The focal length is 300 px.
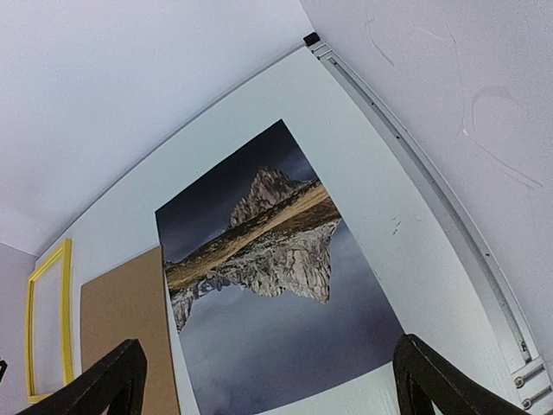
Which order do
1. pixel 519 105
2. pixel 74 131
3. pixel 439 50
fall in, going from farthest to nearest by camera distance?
pixel 74 131 > pixel 439 50 > pixel 519 105

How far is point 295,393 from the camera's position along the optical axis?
0.997 feet

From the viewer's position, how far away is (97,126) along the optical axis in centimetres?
58.2

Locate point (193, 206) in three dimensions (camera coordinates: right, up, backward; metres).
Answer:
(-0.131, 0.003, -0.498)

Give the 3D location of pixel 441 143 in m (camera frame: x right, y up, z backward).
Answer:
(0.186, 0.070, -0.281)

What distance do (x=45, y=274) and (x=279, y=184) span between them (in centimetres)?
83.0

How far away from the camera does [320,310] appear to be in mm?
331

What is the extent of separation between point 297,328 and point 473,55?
1.073ft

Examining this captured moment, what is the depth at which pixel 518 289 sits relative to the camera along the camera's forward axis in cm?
22.0

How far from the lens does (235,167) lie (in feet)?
1.59

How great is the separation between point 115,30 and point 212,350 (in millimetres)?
569

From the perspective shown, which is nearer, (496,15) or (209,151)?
(496,15)

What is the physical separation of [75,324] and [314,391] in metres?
0.58

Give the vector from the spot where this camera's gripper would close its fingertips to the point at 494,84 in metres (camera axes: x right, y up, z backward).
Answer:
(0.148, 0.134, -0.052)

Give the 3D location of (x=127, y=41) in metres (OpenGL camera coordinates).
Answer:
(-0.272, 0.315, -0.460)

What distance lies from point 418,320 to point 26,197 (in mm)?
948

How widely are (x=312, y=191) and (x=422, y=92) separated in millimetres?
194

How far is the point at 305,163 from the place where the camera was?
42.2 centimetres

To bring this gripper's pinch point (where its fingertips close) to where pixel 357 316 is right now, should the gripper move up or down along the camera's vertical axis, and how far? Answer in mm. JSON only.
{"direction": "down", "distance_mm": 70}

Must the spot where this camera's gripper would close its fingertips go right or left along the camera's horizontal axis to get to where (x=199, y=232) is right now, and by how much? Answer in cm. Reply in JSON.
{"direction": "left", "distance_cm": 11.4}

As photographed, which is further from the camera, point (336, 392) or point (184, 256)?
point (184, 256)

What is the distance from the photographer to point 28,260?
32.60 inches

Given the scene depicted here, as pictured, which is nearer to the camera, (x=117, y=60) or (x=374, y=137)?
(x=374, y=137)

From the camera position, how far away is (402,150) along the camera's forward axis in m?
0.36

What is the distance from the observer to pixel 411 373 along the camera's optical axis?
80 mm

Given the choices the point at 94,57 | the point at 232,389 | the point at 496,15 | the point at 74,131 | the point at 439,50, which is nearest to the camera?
the point at 496,15

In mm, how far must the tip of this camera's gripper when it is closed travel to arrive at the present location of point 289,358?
266
